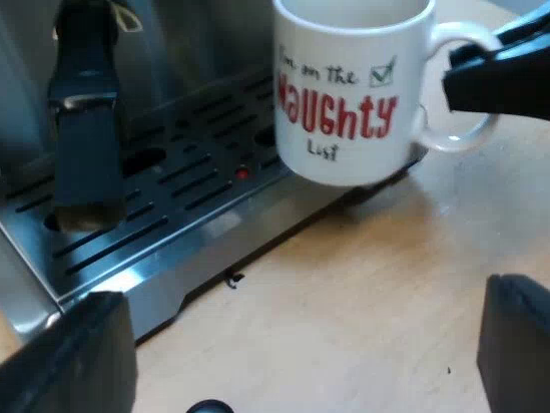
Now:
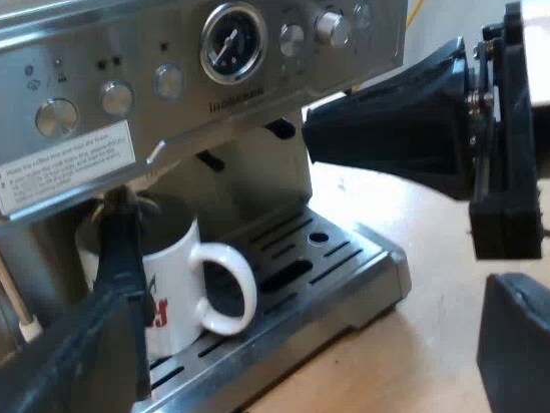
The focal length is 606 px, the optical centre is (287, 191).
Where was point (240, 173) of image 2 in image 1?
[237, 4]
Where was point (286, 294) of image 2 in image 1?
hidden
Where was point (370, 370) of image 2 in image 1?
[378, 236]
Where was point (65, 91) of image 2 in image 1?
out of view
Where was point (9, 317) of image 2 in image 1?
out of view
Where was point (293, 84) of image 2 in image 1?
out of view
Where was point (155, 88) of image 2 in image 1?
out of view
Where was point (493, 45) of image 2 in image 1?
out of view
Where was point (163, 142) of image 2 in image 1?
out of view
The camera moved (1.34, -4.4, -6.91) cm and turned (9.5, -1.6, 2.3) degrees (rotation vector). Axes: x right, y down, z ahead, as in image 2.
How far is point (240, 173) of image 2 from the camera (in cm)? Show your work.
Same point in image 1: (237, 4)
Lens distortion: small
Without the rotation = (237, 4) rotated by (-9.5, 1.6, -2.3) degrees = (250, 112)
Parallax in y = 112 - 173 = -61 px
Pixels from centre = 112 - 191 = -79 px
Depth = (focal length * move down - pixels from centre * move ahead) / parallax = (606 * (-4.4) - (-79) * (-6.91)) / (-61) = (-2666.4 - 545.89) / (-61) = -3212.29 / (-61) = 52.7 cm
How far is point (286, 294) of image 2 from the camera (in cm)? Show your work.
Same point in image 1: hidden, so can't triangulate
Depth ≈ 48.7 cm
